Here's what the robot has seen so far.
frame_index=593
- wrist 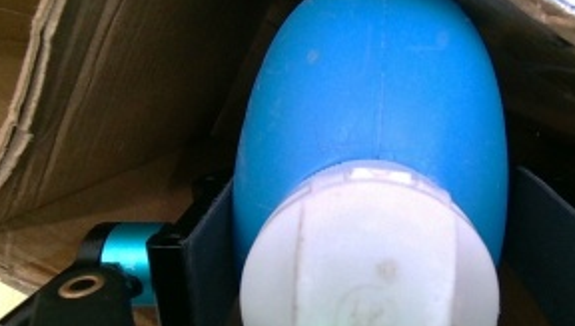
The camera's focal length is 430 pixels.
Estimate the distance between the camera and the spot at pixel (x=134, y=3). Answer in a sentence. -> The distance from the camera to the spot at pixel (x=134, y=3) is 10.6 centimeters.
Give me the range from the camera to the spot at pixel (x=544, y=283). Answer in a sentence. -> The camera is separated from the spot at pixel (x=544, y=283) by 8.2 centimeters.
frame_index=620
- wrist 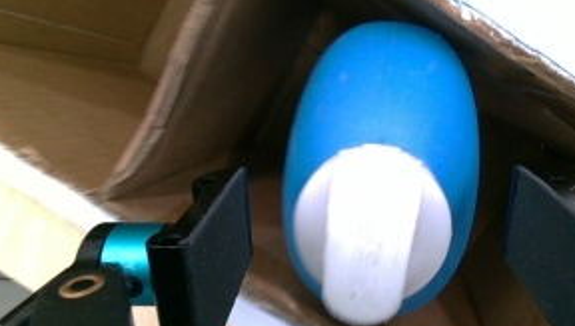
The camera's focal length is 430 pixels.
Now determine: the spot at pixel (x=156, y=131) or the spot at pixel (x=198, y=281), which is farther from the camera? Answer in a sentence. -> Between the spot at pixel (x=156, y=131) and the spot at pixel (x=198, y=281), the one lying at greater depth is the spot at pixel (x=156, y=131).
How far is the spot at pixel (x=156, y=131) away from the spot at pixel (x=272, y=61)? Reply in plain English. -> Straight-line distance, the spot at pixel (x=156, y=131) to the spot at pixel (x=272, y=61): 10.6 centimeters.
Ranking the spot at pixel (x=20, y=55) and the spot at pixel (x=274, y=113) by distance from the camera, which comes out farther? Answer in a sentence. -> Of the spot at pixel (x=20, y=55) and the spot at pixel (x=274, y=113), the more remote from the camera is the spot at pixel (x=274, y=113).
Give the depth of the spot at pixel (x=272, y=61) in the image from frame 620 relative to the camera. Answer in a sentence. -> Along the camera's viewing axis, the spot at pixel (x=272, y=61) in the image from frame 620 is 21.8 centimeters out.
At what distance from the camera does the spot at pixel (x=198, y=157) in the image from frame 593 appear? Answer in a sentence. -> The spot at pixel (x=198, y=157) in the image from frame 593 has a depth from the camera of 20.7 centimeters.
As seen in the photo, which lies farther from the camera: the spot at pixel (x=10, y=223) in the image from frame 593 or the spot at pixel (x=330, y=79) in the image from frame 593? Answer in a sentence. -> Depth comparison of the spot at pixel (x=10, y=223) in the image from frame 593 and the spot at pixel (x=330, y=79) in the image from frame 593: the farther is the spot at pixel (x=10, y=223) in the image from frame 593.
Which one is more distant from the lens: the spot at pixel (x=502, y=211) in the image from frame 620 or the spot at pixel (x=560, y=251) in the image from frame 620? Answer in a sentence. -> Out of the spot at pixel (x=502, y=211) in the image from frame 620 and the spot at pixel (x=560, y=251) in the image from frame 620, the one further from the camera is the spot at pixel (x=502, y=211) in the image from frame 620.
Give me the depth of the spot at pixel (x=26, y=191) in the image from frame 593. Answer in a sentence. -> The spot at pixel (x=26, y=191) in the image from frame 593 lies at roughly 10.1 centimeters from the camera.
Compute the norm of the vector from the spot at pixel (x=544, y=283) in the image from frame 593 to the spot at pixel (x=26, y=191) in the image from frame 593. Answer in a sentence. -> The distance of the spot at pixel (x=544, y=283) in the image from frame 593 from the spot at pixel (x=26, y=191) in the image from frame 593 is about 11.2 centimeters.
